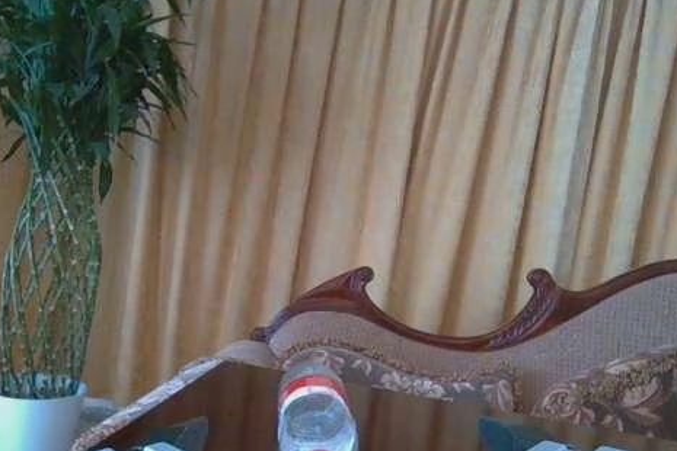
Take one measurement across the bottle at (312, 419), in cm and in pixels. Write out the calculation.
True size ≈ 6.0 cm
Opposite edges: (278, 419), (354, 419)
Apparent size = 354 - 278 = 76 px
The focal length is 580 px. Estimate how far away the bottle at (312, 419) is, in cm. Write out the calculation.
Depth = focal length * true size / apparent size = 580 * 6.0 / 76 = 45.8 cm
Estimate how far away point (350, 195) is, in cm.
240.2
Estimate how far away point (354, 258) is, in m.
2.399
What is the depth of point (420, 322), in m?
2.395
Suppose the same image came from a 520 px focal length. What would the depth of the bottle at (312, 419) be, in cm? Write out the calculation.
Depth = focal length * true size / apparent size = 520 * 6.0 / 76 = 41.1 cm
